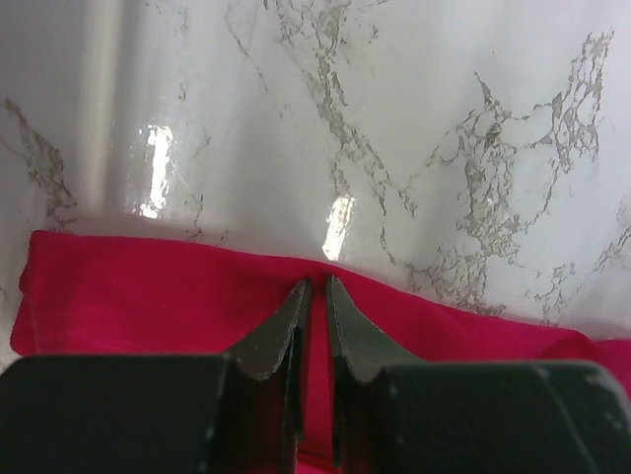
**Question:** Looking at the gripper, is the crimson shirt at pixel 128,296 off to its left or its right?
**Answer:** It's left for the crimson shirt at pixel 128,296.

